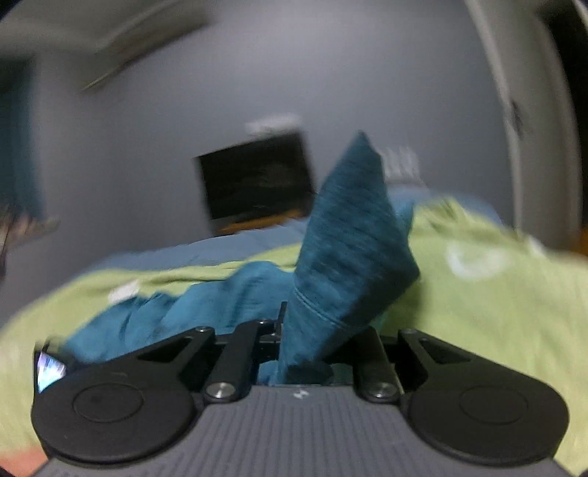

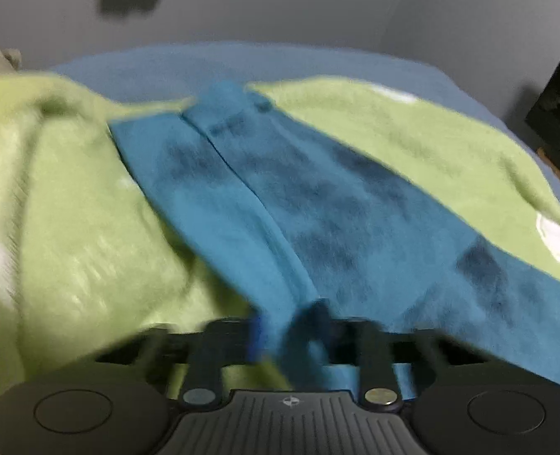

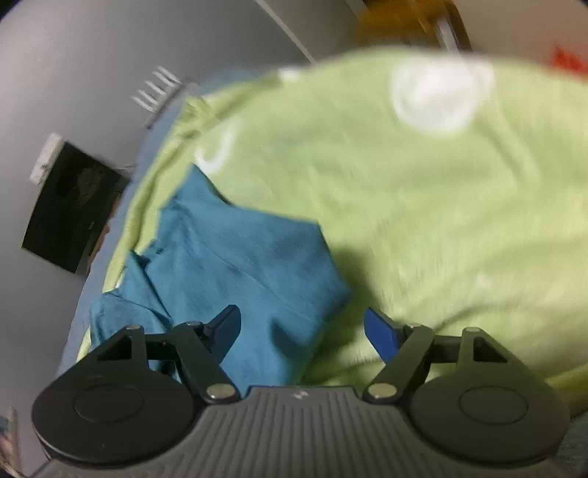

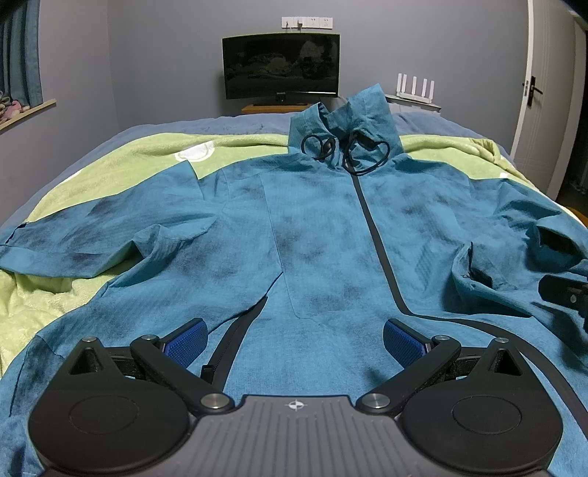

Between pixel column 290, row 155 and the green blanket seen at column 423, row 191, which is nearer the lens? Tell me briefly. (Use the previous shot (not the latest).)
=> Pretty sure it's the green blanket seen at column 423, row 191.
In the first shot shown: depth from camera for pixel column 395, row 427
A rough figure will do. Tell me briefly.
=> Depth: 4 centimeters.
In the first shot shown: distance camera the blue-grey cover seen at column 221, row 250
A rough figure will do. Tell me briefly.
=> 90 centimeters, roughly.
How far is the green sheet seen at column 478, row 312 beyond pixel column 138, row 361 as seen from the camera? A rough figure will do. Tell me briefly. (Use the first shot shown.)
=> The green sheet seen at column 478, row 312 is farther by 25 centimeters.
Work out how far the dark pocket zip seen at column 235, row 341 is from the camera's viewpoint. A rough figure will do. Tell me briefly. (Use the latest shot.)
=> Close to 24 centimeters.
